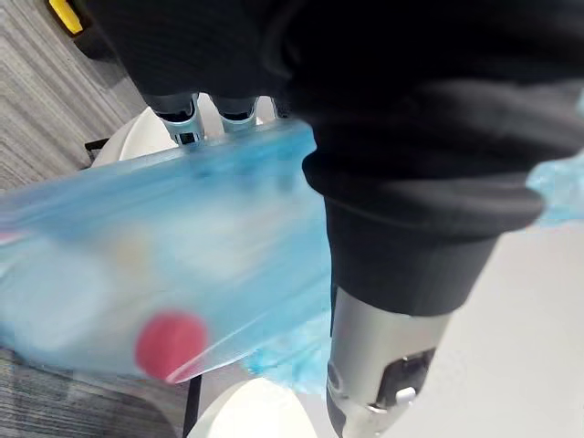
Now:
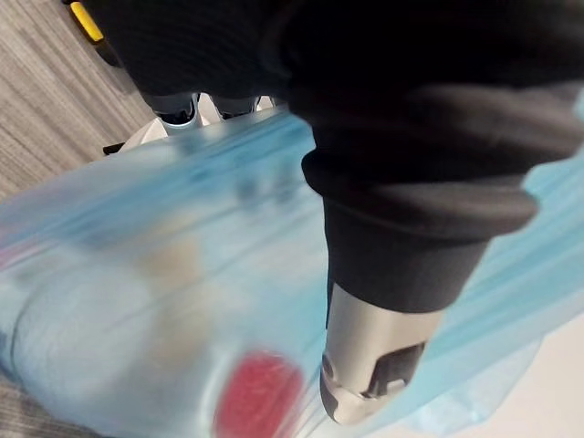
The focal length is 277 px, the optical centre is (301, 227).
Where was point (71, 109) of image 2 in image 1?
[51, 104]
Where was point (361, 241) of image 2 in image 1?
on the gripper
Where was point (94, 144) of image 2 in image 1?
[76, 140]
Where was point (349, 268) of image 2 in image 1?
on the gripper
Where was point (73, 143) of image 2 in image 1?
[54, 140]
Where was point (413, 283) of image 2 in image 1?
on the gripper
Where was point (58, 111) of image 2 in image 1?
[38, 107]
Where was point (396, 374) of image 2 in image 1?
on the gripper
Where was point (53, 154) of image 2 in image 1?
[34, 152]
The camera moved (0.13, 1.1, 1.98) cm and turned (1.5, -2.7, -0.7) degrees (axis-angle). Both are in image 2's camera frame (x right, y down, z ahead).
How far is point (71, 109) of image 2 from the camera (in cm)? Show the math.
Match in image 1: (51, 104)
Lens distortion: small
Without the rotation = (51, 104) rotated by (-1.5, 2.7, 0.7) degrees = (78, 114)
Disparity in x = 78 - 71 = 7 px, too small to triangulate
Estimated depth ≈ 85.6 cm
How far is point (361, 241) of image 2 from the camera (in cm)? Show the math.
Match in image 1: it moves with the camera, so can't triangulate
Estimated depth ≈ 6.4 cm
